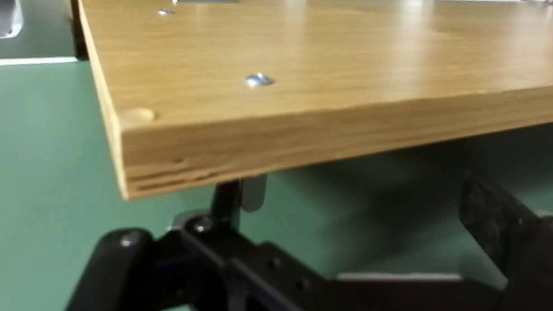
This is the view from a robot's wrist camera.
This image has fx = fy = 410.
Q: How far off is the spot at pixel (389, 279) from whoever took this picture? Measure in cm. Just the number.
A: 9.8
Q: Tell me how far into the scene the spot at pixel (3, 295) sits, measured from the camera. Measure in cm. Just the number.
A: 16.8
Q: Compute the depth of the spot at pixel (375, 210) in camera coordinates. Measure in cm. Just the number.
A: 24.7
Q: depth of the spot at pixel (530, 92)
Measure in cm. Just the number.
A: 16.2
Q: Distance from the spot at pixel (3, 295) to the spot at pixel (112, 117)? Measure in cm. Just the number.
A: 11.5
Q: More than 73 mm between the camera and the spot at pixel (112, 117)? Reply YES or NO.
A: YES.
